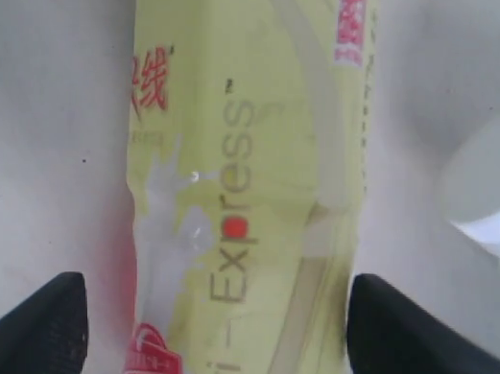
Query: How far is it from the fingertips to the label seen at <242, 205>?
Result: 3.3 centimeters.
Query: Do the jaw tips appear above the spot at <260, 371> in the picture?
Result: Yes.
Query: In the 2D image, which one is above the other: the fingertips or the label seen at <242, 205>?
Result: The label seen at <242, 205>.
